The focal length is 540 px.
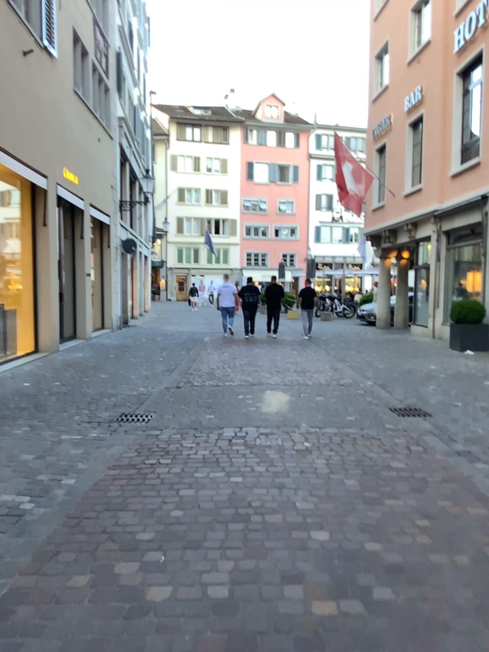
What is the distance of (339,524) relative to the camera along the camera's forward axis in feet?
9.26

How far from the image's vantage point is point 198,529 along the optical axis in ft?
9.12

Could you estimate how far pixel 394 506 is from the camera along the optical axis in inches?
121

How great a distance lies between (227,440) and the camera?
436 centimetres

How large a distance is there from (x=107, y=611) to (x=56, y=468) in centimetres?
186

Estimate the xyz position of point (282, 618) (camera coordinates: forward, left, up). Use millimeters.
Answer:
(2010, -147, -1121)

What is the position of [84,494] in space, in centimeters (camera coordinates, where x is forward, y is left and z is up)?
(332, 98, -108)

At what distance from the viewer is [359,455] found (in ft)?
13.0

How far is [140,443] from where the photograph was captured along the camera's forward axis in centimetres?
432

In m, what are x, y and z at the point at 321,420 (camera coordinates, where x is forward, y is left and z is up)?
(4.98, -0.72, -0.94)

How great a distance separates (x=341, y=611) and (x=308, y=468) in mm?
1639

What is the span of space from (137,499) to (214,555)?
0.87 metres

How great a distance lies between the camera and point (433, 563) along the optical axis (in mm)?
2436

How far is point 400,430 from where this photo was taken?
4633mm

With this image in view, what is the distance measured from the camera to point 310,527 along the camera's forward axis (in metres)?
2.79
